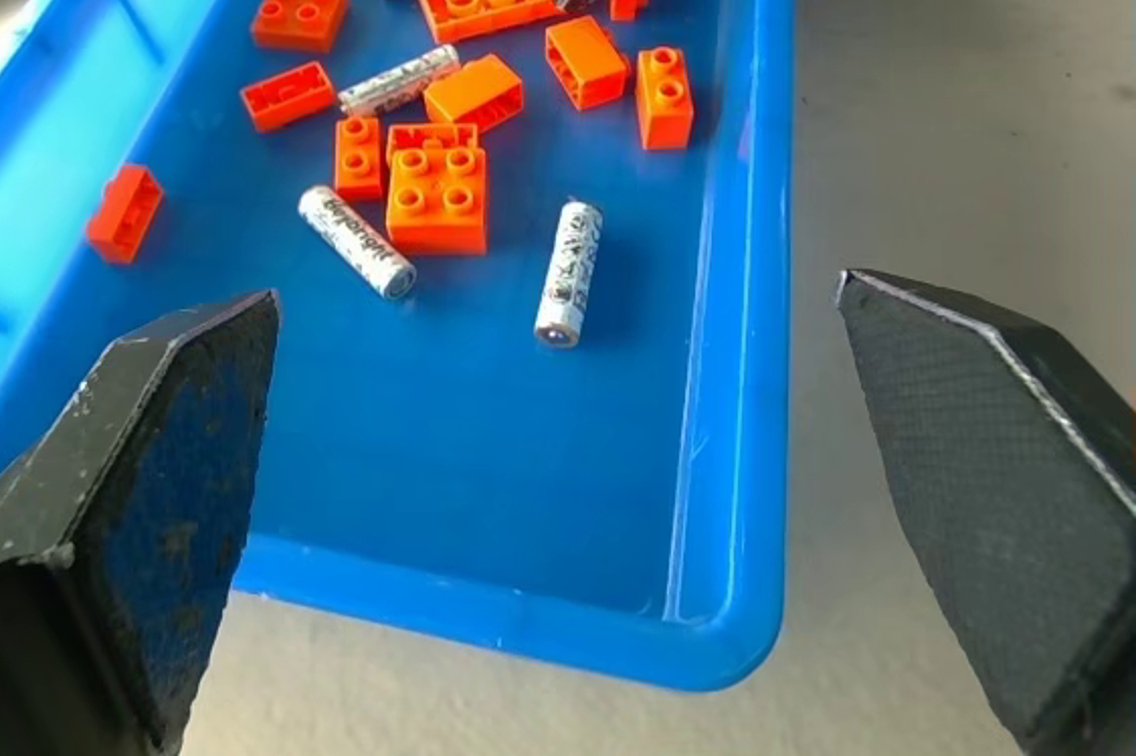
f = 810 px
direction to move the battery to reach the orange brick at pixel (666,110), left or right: right
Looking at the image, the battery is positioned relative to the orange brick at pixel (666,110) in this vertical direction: down.
